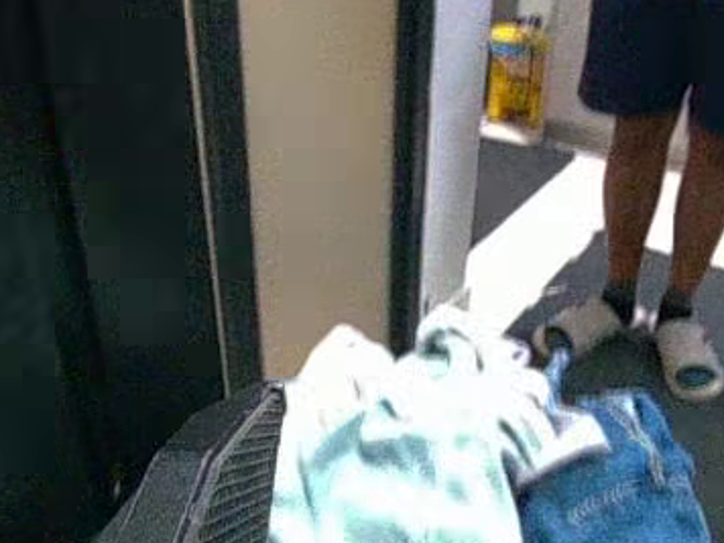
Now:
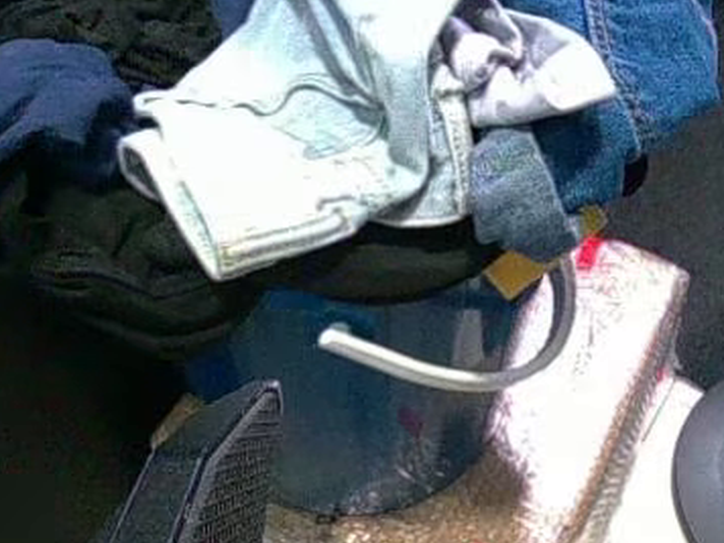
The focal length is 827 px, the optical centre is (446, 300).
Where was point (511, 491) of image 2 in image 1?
out of view
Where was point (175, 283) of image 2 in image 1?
out of view
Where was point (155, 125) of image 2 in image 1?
out of view
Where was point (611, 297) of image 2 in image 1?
out of view
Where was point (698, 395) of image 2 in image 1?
out of view
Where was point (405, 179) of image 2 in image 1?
out of view
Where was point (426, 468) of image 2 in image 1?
out of view
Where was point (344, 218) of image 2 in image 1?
out of view
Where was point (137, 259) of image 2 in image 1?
out of view
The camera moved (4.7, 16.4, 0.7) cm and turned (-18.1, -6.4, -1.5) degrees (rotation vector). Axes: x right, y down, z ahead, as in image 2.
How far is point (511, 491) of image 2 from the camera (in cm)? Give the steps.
Same point in image 1: out of view, so can't triangulate
Estimated depth ≈ 61.6 cm
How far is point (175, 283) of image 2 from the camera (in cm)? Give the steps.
Same point in image 1: out of view, so can't triangulate
Estimated depth ≈ 32.3 cm
